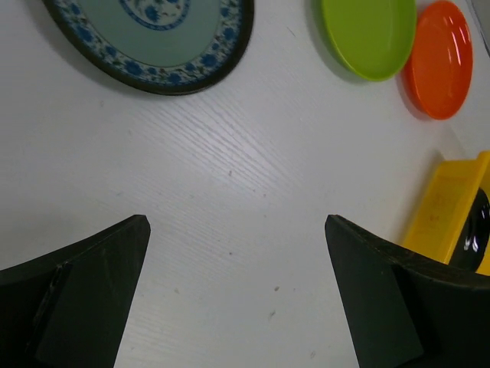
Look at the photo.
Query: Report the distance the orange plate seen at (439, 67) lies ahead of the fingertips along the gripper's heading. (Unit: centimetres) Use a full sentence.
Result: In the gripper's forward direction, the gap from the tips to the orange plate seen at (439, 67) measures 30.1 cm.
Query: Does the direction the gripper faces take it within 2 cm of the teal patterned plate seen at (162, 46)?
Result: No
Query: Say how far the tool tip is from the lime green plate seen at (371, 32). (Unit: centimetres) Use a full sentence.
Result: The distance separating the lime green plate seen at (371, 32) from the fingertips is 29.7 cm.
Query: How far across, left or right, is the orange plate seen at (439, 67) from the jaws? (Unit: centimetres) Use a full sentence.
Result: The left/right gap between the gripper fingers and the orange plate seen at (439, 67) measures 27.0 cm right.
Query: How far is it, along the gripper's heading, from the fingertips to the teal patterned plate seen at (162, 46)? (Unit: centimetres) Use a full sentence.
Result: The approach depth from the fingertips to the teal patterned plate seen at (162, 46) is about 13.9 cm.
